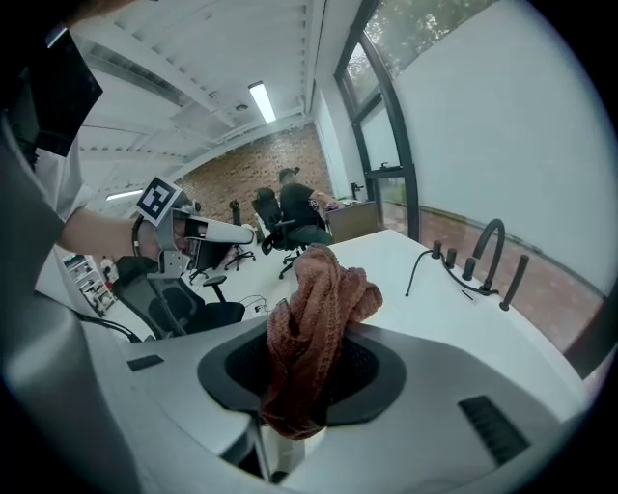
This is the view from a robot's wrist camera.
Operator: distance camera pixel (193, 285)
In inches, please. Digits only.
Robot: 80.8
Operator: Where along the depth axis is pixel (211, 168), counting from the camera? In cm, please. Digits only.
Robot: 261.7
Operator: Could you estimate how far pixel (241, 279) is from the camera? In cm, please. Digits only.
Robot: 201.7
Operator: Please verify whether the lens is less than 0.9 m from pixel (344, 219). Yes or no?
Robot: no
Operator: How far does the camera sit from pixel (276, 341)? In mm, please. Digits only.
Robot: 71
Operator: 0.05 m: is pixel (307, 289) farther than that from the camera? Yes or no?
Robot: yes
